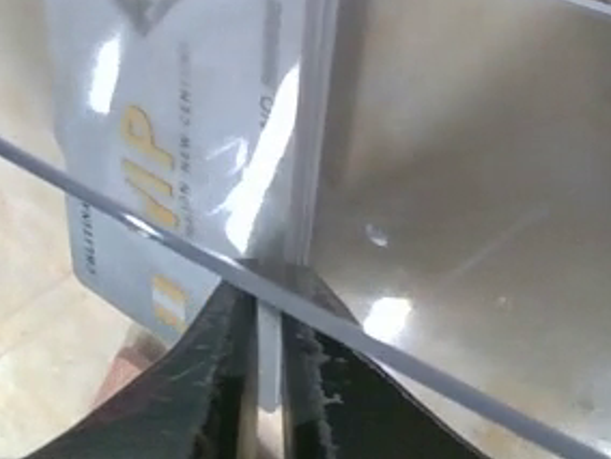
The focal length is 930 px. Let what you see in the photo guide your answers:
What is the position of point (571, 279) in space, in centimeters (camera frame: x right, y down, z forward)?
(3.6, 0.7, 12.8)

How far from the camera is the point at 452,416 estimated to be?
156 mm

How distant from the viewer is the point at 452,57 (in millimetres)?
121

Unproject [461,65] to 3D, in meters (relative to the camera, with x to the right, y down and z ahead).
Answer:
(0.020, -0.022, 0.121)

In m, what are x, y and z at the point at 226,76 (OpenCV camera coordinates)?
(-0.012, -0.023, 0.137)

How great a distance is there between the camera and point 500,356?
14.4cm

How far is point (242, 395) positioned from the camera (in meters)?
0.10

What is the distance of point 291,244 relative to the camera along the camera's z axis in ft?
0.48

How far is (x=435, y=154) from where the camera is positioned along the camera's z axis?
0.13 meters

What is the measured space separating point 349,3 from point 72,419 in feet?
0.53

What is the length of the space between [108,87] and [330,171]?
0.04m

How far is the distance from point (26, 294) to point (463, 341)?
0.12 metres

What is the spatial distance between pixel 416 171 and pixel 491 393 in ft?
0.13

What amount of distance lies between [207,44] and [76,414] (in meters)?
0.14

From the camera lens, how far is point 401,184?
13.8 centimetres

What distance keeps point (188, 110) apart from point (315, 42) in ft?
0.08

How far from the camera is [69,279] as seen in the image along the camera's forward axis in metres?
0.21

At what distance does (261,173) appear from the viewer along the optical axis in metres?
0.14
